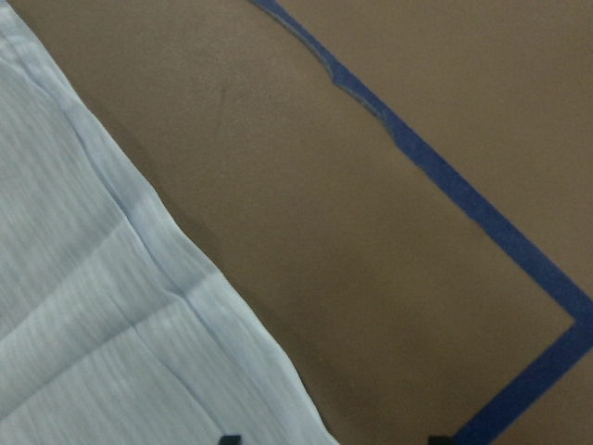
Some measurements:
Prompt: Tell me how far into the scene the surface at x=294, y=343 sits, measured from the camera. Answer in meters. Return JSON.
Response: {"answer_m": 0.171}

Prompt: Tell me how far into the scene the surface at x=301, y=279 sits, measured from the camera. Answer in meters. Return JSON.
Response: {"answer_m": 0.176}

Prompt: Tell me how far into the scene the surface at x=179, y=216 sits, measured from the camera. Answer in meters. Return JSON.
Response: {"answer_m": 0.190}

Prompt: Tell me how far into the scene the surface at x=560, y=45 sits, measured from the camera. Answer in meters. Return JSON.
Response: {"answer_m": 0.182}

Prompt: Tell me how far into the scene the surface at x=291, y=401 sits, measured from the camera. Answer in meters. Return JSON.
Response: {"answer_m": 0.164}

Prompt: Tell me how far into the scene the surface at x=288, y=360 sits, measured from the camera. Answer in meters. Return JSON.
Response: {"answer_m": 0.169}

